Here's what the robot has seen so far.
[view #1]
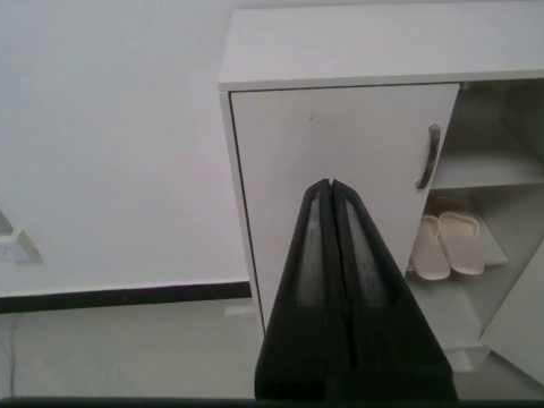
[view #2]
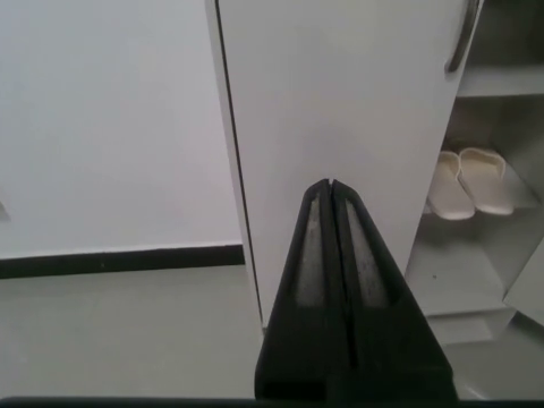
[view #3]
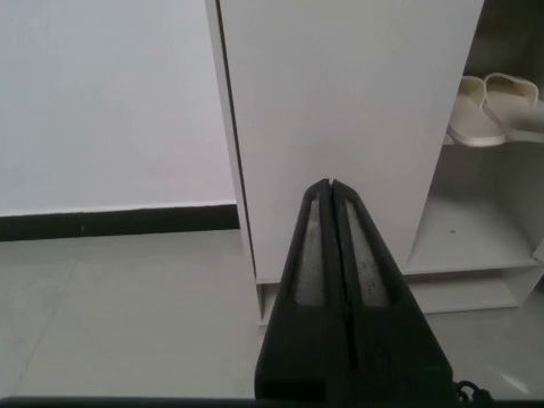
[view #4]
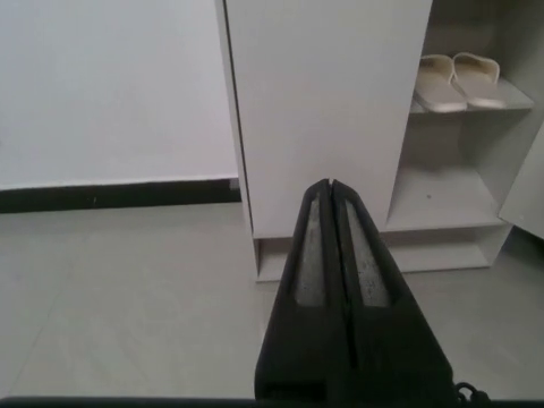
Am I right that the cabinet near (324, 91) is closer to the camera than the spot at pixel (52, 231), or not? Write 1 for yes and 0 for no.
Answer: 1
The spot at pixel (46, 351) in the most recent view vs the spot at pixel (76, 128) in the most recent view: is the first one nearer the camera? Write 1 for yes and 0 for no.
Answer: 1
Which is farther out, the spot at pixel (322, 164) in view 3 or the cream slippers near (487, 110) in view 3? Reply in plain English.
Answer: As for the spot at pixel (322, 164) in view 3 and the cream slippers near (487, 110) in view 3, the farther away is the cream slippers near (487, 110) in view 3.
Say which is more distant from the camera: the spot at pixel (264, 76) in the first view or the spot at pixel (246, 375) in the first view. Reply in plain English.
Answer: As for the spot at pixel (264, 76) in the first view and the spot at pixel (246, 375) in the first view, the farther away is the spot at pixel (246, 375) in the first view.
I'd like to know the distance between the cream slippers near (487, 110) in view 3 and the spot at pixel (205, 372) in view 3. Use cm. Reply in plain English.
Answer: The distance from the cream slippers near (487, 110) in view 3 to the spot at pixel (205, 372) in view 3 is 61.6 centimeters.
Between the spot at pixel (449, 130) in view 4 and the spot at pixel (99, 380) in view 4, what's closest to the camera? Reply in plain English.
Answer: In the depth comparison of the spot at pixel (449, 130) in view 4 and the spot at pixel (99, 380) in view 4, the closer one is the spot at pixel (99, 380) in view 4.
